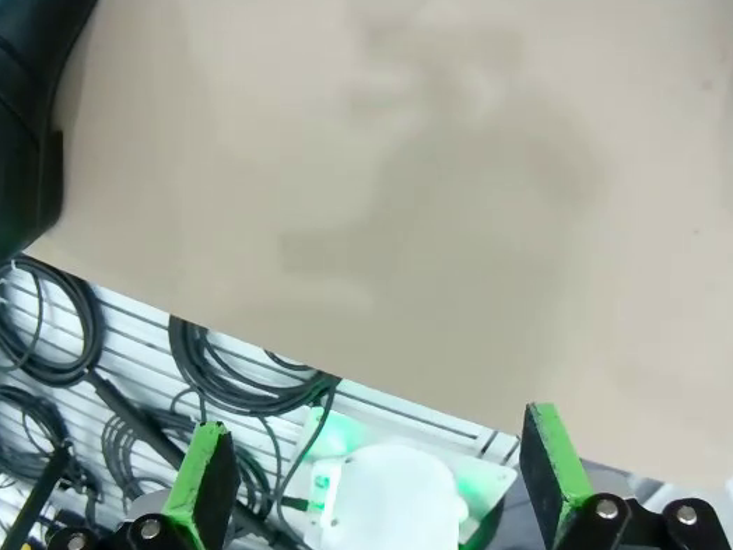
Depth check: which is nearer the camera, point (x=267, y=254) or point (x=27, y=416)?
Answer:
point (x=267, y=254)
Which is closer to the camera if you compare point (x=178, y=385) and point (x=216, y=322)?
Answer:
point (x=216, y=322)
Distance of point (x=84, y=123) from camera < 0.52 metres? Yes or no?
Answer:
Yes.
From the camera, how far is point (x=563, y=216)? (in metres) Just the number.
Answer:
0.271
Could you estimate how far point (x=586, y=402) is from the camera? (in metres) Just the number.
Answer:
0.317
Find the distance between point (x=178, y=385) and point (x=563, y=216). (in metres) Just the number.
Answer:
0.439
How far from point (x=84, y=123) is point (x=216, y=322)? (in metres) Just the number.
Answer:
0.157
